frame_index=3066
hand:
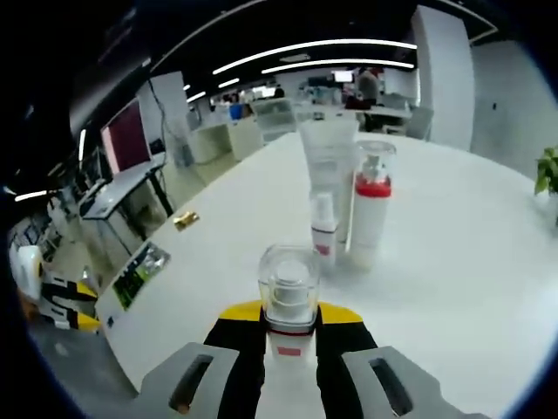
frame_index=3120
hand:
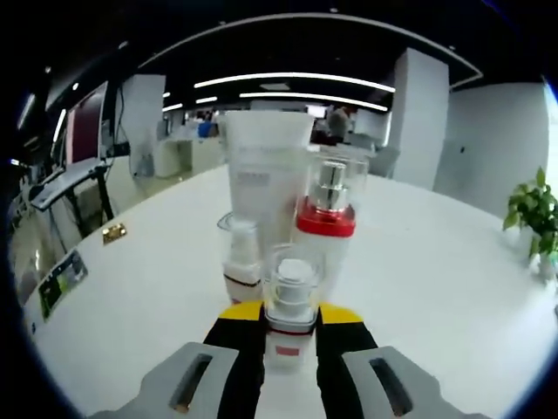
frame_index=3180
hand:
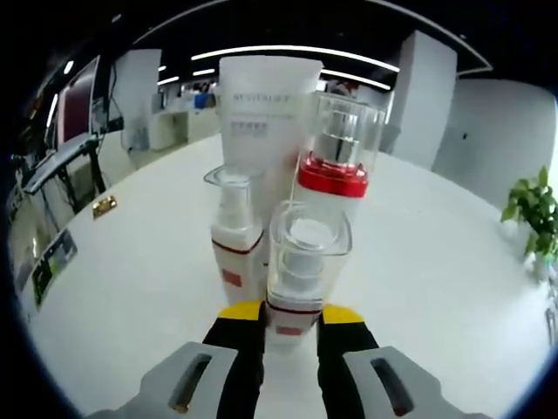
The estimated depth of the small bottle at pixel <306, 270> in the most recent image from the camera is 2.9 inches.
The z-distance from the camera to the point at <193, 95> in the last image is 79.8 inches.
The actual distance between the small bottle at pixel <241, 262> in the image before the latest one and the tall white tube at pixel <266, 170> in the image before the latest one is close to 2.4 inches.
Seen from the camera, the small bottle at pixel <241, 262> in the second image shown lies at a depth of 4.4 inches.
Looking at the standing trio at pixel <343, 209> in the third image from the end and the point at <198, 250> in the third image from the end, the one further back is the point at <198, 250> in the third image from the end.
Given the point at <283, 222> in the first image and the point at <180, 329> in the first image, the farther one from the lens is the point at <283, 222> in the first image.
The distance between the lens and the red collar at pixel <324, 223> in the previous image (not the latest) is 4.1 inches.
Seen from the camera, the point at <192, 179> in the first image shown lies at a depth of 105.3 inches.
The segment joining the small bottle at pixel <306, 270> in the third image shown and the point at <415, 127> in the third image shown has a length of 107.9 inches.
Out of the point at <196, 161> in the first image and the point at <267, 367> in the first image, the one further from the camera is the point at <196, 161> in the first image.
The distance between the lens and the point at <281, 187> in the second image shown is 4.7 inches.
